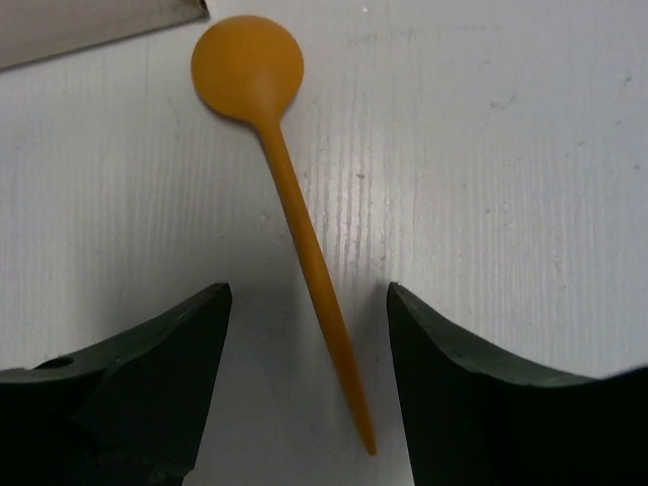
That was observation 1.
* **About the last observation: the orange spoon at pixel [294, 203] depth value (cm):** 14.9
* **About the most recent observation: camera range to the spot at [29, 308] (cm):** 14.5
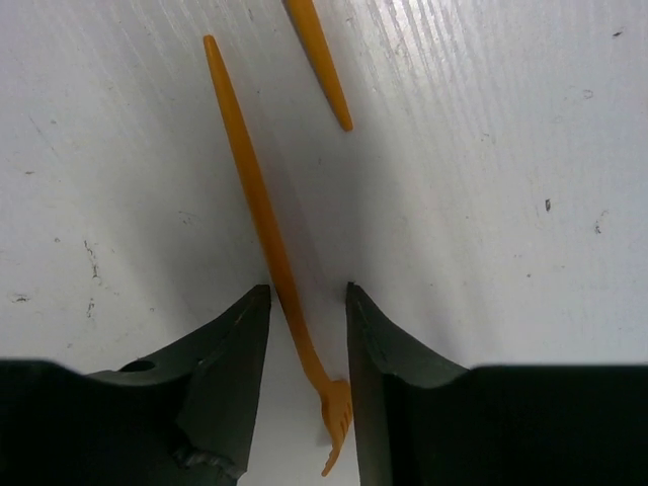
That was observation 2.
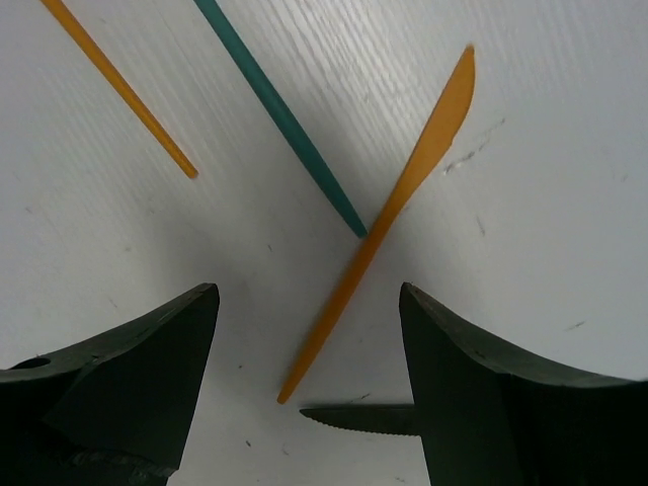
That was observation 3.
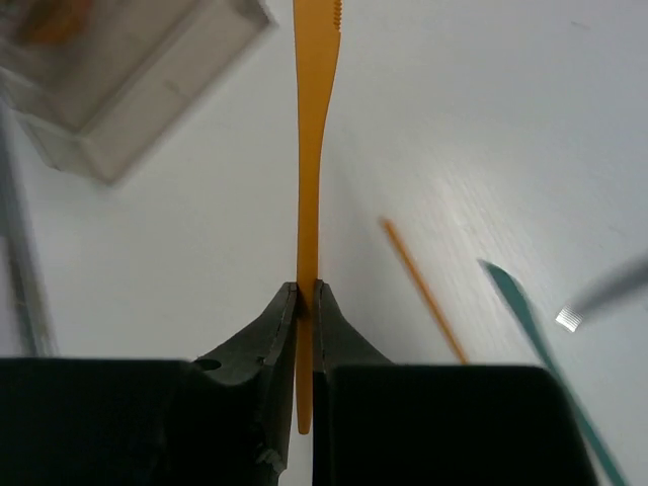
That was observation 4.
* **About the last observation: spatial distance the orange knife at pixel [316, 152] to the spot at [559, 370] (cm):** 23.8
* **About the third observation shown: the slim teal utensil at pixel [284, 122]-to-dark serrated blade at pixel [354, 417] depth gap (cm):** 4.9
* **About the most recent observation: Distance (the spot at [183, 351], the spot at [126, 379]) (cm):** 33.9
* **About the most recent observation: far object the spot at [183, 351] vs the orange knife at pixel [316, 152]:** spot at [183, 351]
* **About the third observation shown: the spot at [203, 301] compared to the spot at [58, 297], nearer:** spot at [203, 301]
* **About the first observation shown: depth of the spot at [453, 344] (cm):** 8.8
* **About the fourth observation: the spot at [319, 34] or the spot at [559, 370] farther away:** spot at [559, 370]
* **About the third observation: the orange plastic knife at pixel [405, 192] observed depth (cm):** 17.7
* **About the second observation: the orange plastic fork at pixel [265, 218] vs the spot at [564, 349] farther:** spot at [564, 349]
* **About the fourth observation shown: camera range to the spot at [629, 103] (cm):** 27.1
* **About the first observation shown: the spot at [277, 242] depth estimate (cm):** 15.3
